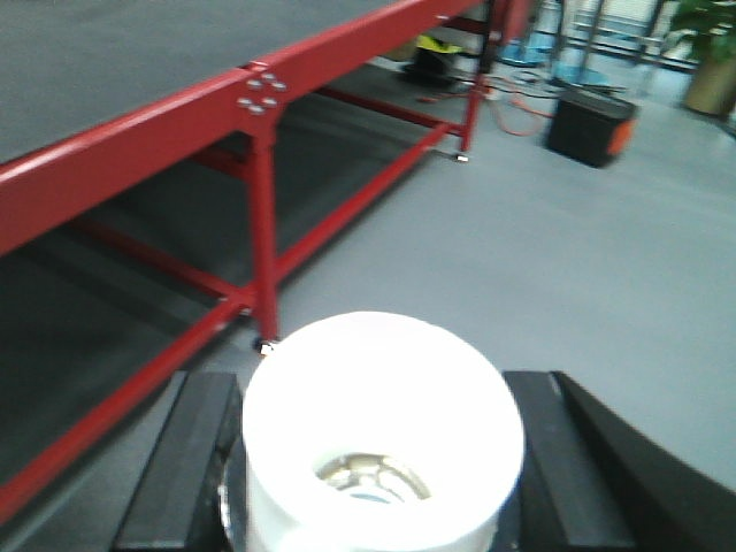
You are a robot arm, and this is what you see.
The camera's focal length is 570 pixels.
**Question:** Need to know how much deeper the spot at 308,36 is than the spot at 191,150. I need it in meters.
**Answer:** 0.35 m farther.

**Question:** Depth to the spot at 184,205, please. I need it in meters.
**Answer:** Somewhere near 2.05 m.

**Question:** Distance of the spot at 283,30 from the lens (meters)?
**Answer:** I'd estimate 1.31 m.

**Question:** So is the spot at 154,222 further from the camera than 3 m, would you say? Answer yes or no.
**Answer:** No

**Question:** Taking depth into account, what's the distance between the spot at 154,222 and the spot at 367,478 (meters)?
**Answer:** Somewhere around 1.99 m.

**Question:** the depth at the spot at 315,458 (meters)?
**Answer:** The spot at 315,458 sits about 0.10 m away.

